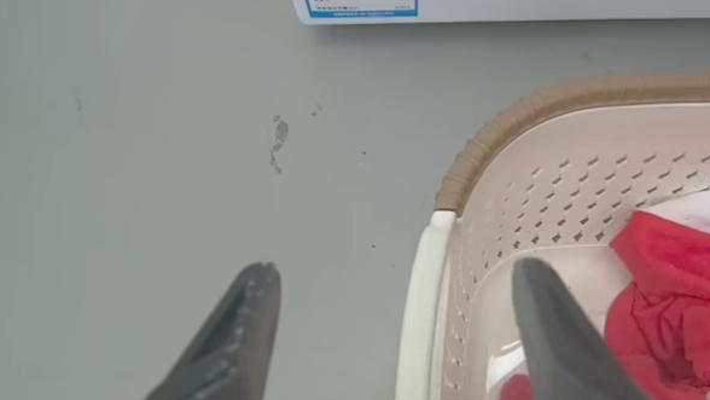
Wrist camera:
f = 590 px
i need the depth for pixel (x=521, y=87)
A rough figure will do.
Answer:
0.40 metres or so.
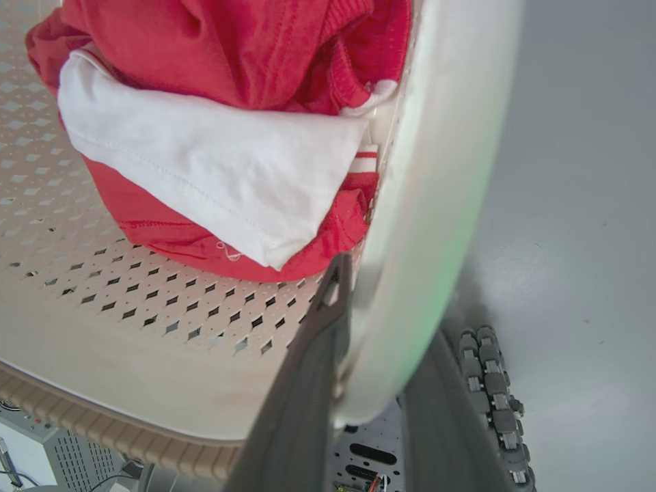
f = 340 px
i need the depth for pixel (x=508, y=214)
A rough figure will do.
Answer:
0.37 metres or so.
